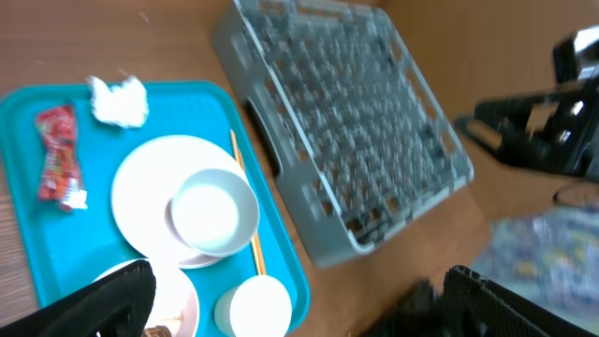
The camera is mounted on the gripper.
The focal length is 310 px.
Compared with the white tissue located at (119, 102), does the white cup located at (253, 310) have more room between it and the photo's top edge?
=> yes
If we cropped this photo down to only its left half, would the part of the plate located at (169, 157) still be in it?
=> yes
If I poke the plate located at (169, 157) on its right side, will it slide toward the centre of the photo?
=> no
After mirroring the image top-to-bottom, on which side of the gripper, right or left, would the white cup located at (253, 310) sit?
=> left
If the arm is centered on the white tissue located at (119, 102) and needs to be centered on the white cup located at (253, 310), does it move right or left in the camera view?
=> right
